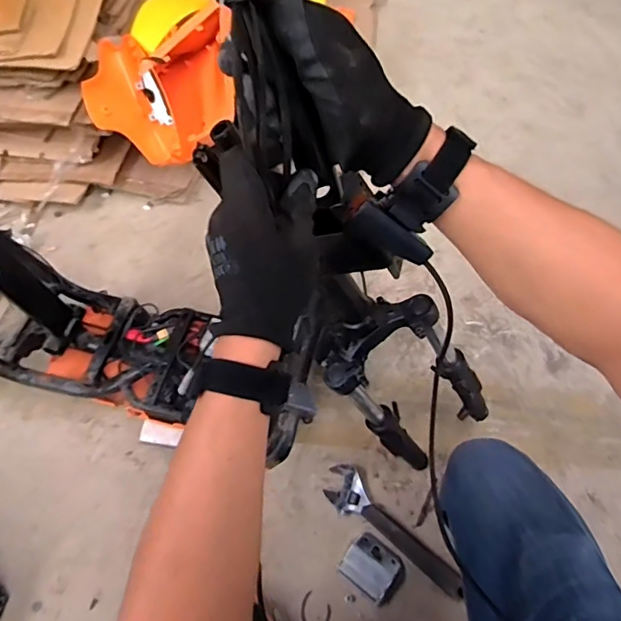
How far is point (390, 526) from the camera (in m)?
0.869
